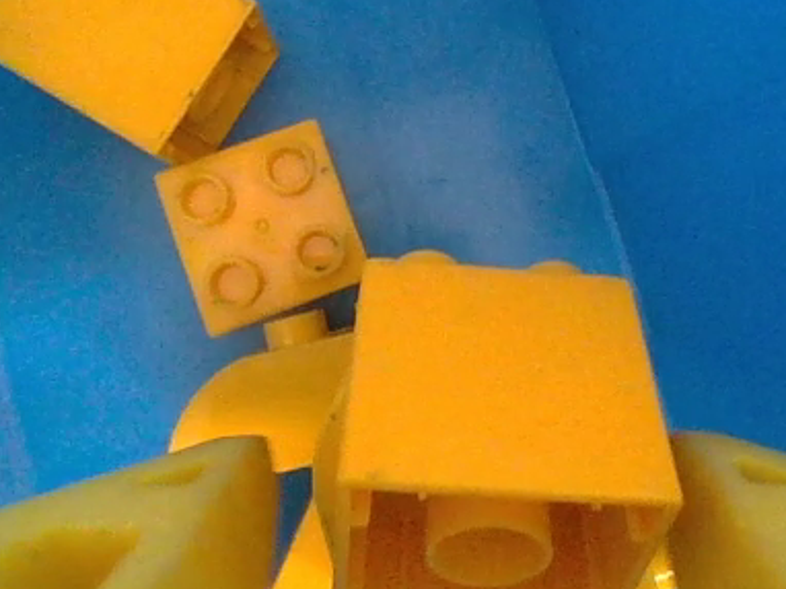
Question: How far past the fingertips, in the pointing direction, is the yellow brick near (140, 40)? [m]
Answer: 0.063 meters

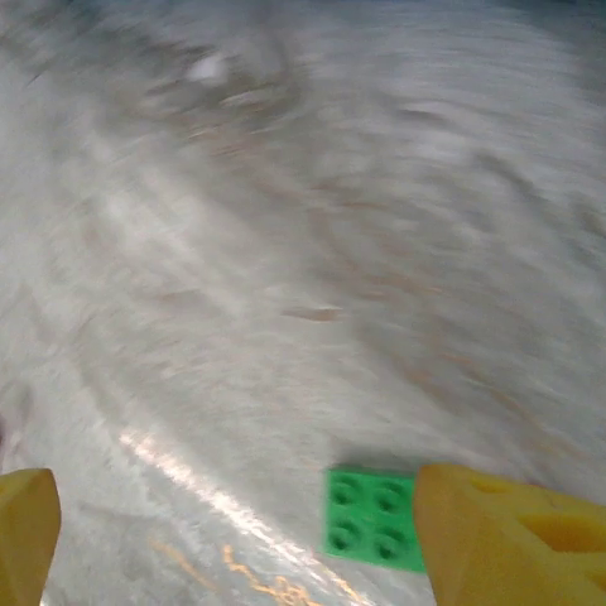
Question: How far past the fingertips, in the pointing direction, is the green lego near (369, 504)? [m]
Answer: 0.065 meters

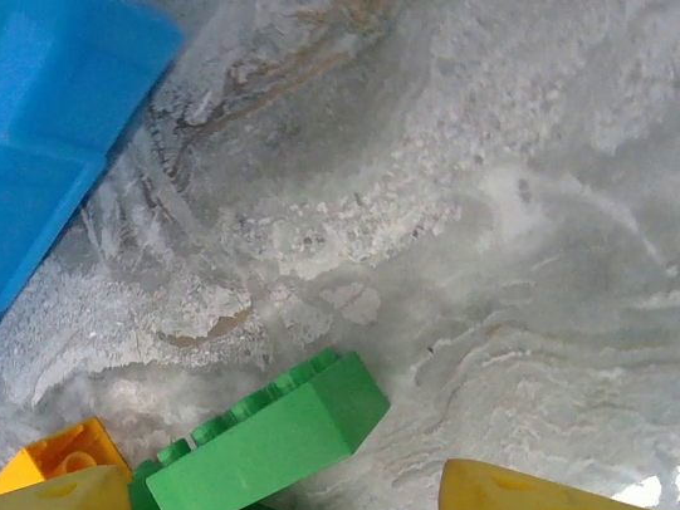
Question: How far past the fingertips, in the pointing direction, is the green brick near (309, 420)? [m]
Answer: 0.020 meters

